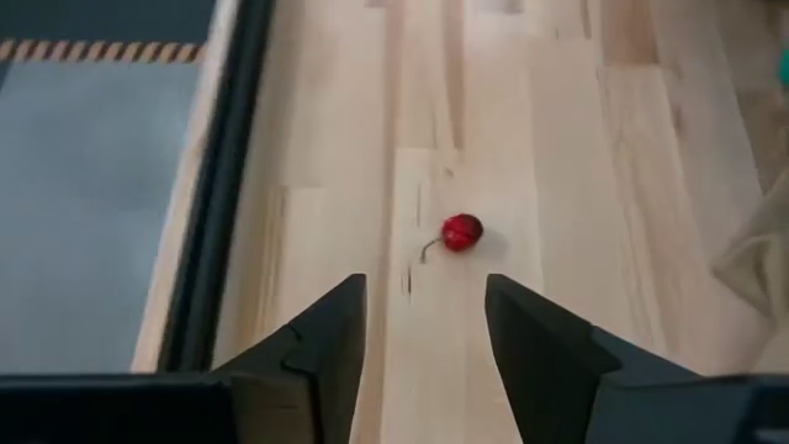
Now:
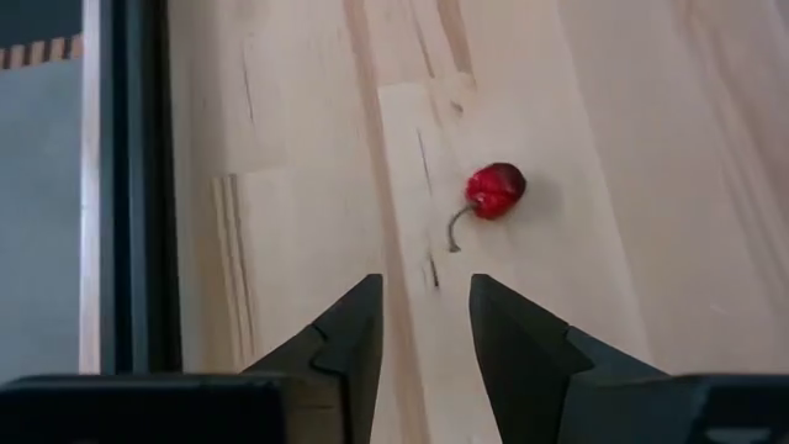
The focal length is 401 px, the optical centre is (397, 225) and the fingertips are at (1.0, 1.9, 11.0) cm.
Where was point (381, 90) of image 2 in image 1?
[399, 150]
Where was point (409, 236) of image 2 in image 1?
[398, 252]
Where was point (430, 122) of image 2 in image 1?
[428, 179]
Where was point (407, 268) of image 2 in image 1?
[391, 275]
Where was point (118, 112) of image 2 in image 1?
[221, 127]
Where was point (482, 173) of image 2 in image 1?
[454, 218]
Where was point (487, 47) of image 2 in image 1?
[478, 136]
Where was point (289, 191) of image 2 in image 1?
[321, 206]
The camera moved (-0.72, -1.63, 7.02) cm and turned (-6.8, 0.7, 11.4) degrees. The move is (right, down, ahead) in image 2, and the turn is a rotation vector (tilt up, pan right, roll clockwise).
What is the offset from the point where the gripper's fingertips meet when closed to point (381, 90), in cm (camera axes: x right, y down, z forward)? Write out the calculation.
Match in image 1: (399, 150)
Lens distortion: small, but the point shifts too little to triangulate reliably
Depth by eye ≈ 17.8 cm
Right of the camera = (x − centre x) × depth / focal length = (381 − 397) × 17.8 / 401 = -0.7 cm
Down from the camera = (y − centre y) × depth / focal length = (90 − 225) × 17.8 / 401 = -6.0 cm
From the fingertips = (right, down, depth) − fingertips = (-0.7, -6.0, 17.8) − (1.0, 1.9, 11.0) = (-1.7, -7.9, 6.8) cm
Between the fingers? no
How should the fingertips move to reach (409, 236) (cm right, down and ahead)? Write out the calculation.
Match in image 1: (398, 252)
Lens distortion: small
With the camera's turn undone = (398, 252) rotated by (6.8, -0.7, -11.4) degrees = (394, 204)
Shift in y = 204 − 236 = -32 px
Pixels from centre = 204 − 225 = -21 px
Depth = (focal length × move down − pixels from centre × move ahead) / shift = (401 × (-1.63) − (-21) × 7.02) / (-32) = (-653.63 − (-147.42)) / (-32) = -506.21 / (-32) = 15.8 cm
Right of the camera = (x − centre x) × depth / focal length = (409 − 397) × 15.8 / 401 = 0.5 cm
Down from the camera = (y − centre y) × depth / focal length = (236 − 225) × 15.8 / 401 = 0.4 cm
From the fingertips = (right, down, depth) − fingertips = (0.5, 0.4, 15.8) − (1.0, 1.9, 11.0) = (-0.5, -1.5, 4.8) cm
Between the fingers? no
